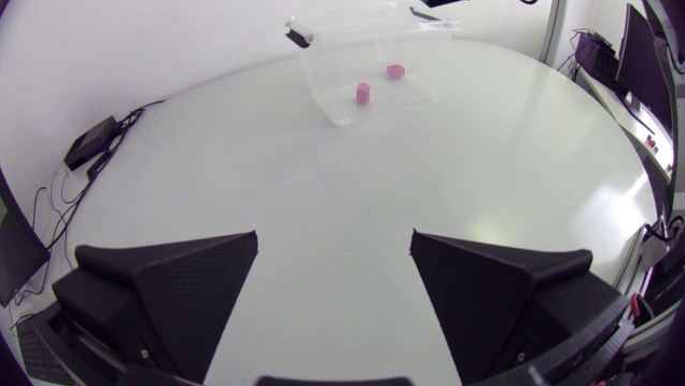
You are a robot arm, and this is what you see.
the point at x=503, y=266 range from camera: 51 mm
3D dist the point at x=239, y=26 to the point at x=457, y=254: 727 mm
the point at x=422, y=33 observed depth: 306 mm
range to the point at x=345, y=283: 260 mm
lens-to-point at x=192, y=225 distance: 311 mm
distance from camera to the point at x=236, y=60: 595 mm
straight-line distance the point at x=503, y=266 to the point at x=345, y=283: 227 mm
